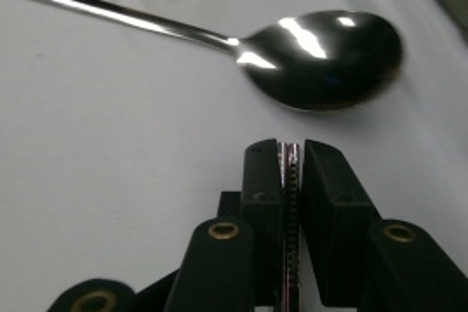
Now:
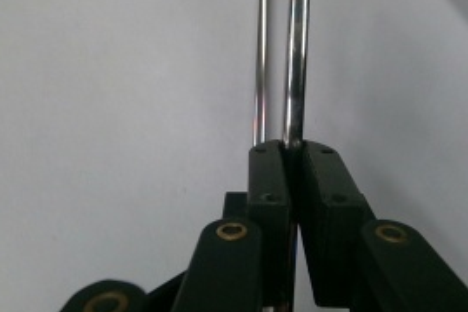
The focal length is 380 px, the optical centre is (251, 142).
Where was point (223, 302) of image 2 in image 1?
on the gripper
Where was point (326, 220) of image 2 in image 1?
on the gripper
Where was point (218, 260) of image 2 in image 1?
on the gripper
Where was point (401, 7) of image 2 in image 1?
out of view
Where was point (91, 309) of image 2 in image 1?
on the gripper
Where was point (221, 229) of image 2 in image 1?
on the gripper
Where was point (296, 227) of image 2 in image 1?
on the gripper
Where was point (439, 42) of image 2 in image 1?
out of view
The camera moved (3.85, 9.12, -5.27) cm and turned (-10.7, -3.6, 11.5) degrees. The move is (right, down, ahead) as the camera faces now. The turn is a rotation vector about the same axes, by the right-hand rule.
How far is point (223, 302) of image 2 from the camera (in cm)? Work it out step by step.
Same point in image 1: it moves with the camera, so can't triangulate
Estimated depth ≈ 5.3 cm
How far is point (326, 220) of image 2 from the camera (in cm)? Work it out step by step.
Same point in image 1: it moves with the camera, so can't triangulate
Estimated depth ≈ 7.4 cm
